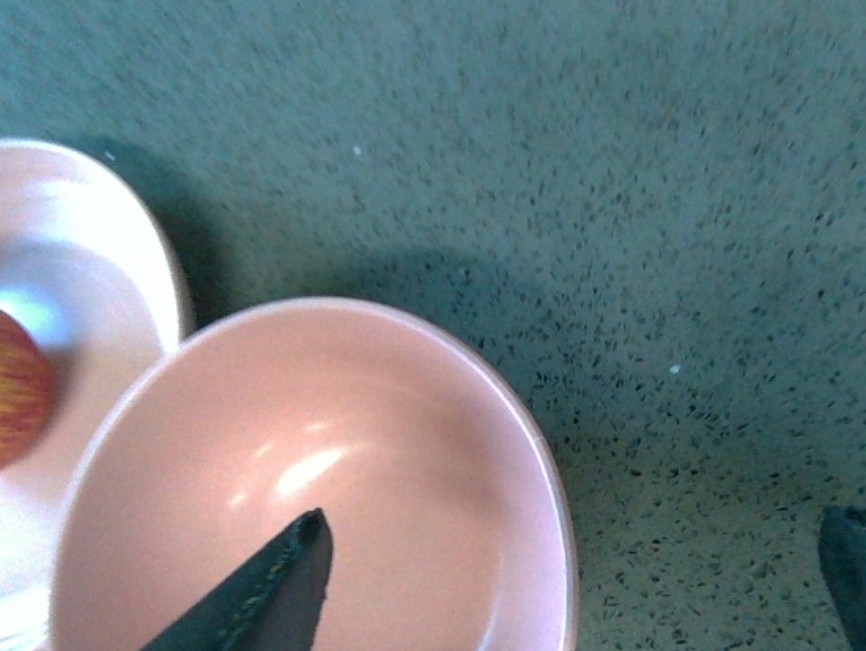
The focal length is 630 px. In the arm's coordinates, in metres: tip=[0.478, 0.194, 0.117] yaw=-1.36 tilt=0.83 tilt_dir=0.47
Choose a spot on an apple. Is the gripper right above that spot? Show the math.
Apple: at (21, 407)
Spot straight below the gripper: (581, 531)
Gap right in the picture ≈ -0.189 m
Gap up in the picture ≈ 0.038 m
Picture right, in the arm's axes = (cos(yaw), sin(yaw)) = (cos(-1.36), sin(-1.36)) = (0.209, -0.978)
Picture up, in the arm's axes = (-sin(yaw), cos(yaw)) = (0.978, 0.209)
Move = gap right × picture right + gap up × picture up = -0.189 × (0.209, -0.978) + 0.038 × (0.978, 0.209) = (-0.002, 0.193) m
New position = tip + move = (0.478, 0.194) + (-0.002, 0.193) = (0.476, 0.387) m
Length of the move = √((-0.002)² + 0.193²) = 0.193 m
Lined up (within 0.02 m)? 0.193 ≥ 0.02, so no
